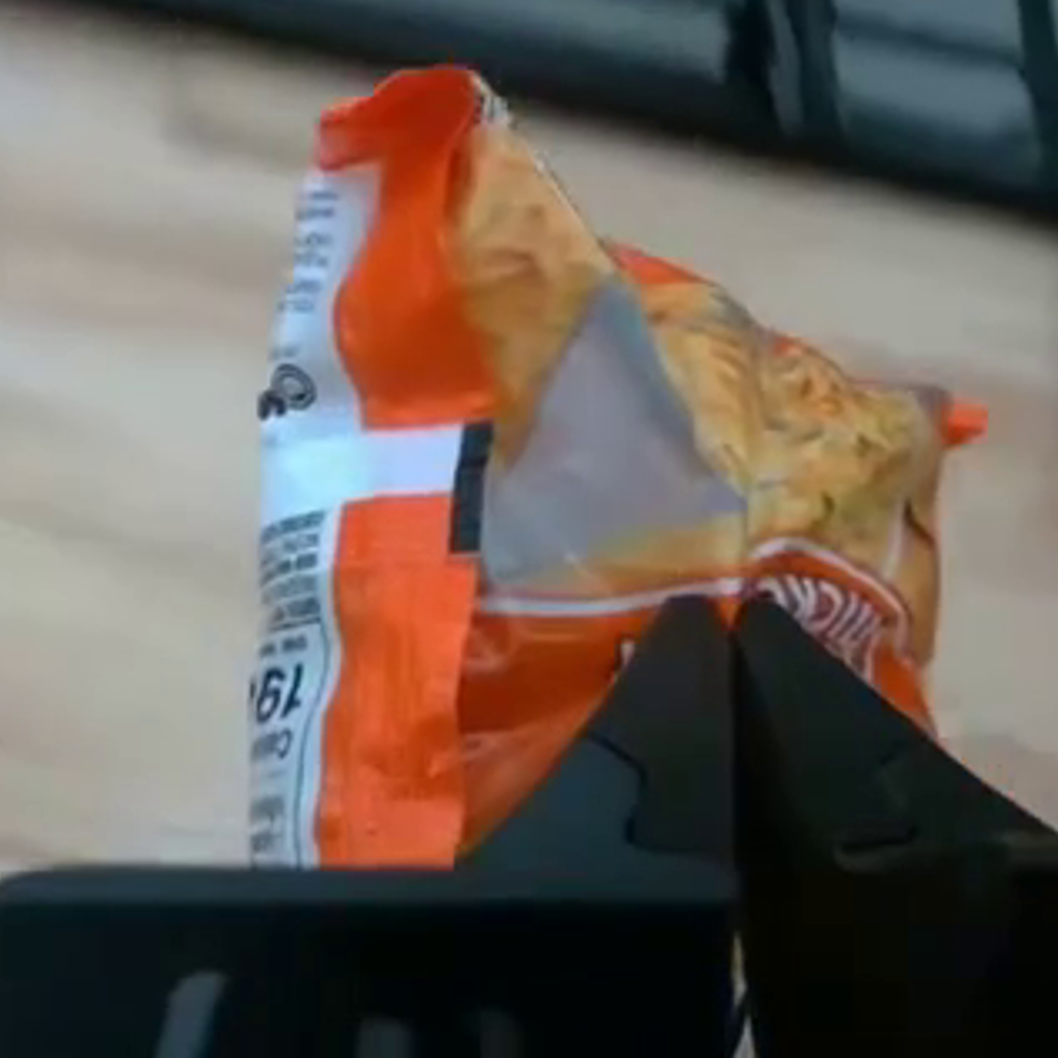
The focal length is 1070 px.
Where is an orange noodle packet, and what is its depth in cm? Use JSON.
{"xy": [589, 488], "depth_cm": 12.0}
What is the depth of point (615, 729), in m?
0.074
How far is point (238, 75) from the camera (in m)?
0.299
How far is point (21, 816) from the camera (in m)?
0.194
